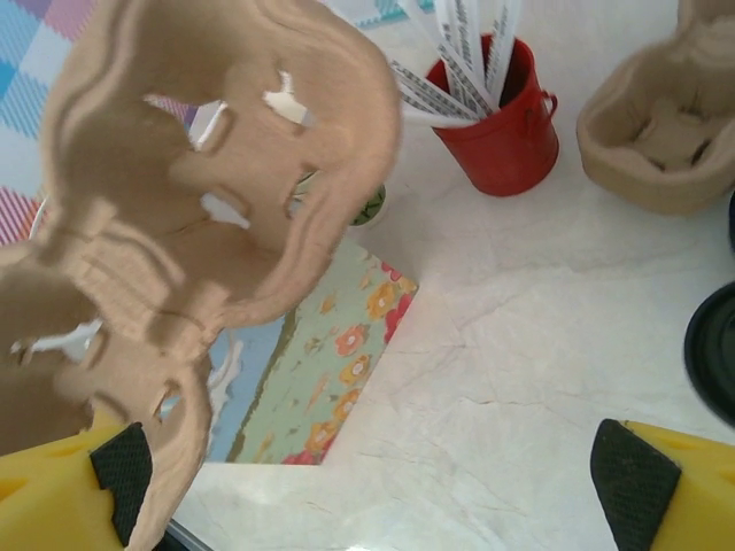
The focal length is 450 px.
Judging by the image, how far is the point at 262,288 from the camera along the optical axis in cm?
14.1

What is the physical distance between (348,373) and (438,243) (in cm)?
16.1

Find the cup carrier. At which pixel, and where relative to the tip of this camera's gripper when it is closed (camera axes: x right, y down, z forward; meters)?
(219,172), offset (-0.057, -0.076, 0.084)

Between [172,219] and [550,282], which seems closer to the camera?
[172,219]

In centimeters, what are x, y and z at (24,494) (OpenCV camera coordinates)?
(-4.8, 3.1, 6.4)

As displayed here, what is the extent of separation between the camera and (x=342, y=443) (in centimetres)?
45.3

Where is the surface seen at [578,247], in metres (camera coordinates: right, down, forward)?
(0.188, -0.026, 0.391)

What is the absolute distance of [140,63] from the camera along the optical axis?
0.471ft

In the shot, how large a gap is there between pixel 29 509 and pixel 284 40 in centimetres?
13.1

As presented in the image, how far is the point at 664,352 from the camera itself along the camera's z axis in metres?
0.332

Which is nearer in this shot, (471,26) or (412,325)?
(471,26)

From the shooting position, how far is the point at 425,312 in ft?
1.479

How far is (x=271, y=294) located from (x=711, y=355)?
0.221 m

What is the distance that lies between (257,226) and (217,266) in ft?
0.095

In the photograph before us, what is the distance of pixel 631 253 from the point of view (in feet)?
1.204

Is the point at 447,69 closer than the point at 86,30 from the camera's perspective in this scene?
No

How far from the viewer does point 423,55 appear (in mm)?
574

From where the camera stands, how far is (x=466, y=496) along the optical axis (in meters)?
0.374
